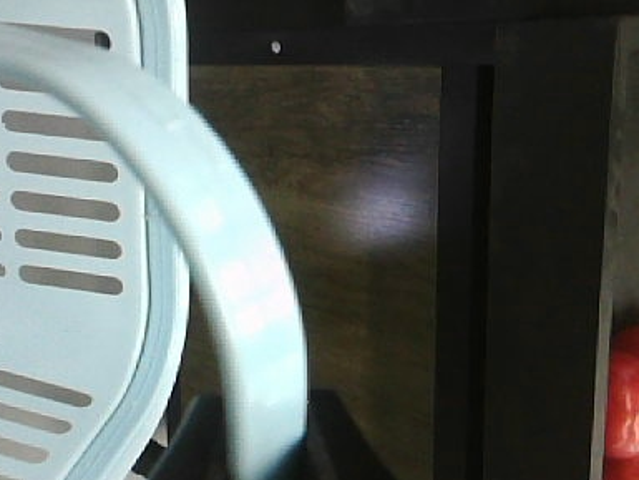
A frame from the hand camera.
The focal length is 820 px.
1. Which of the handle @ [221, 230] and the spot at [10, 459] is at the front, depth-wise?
handle @ [221, 230]
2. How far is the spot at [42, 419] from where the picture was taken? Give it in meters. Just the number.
0.303
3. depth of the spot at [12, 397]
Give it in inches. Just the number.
12.0
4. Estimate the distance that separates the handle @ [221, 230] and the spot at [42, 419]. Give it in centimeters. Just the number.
23.6
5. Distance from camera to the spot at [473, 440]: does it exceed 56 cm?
yes
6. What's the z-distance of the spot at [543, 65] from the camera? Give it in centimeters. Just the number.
66.0
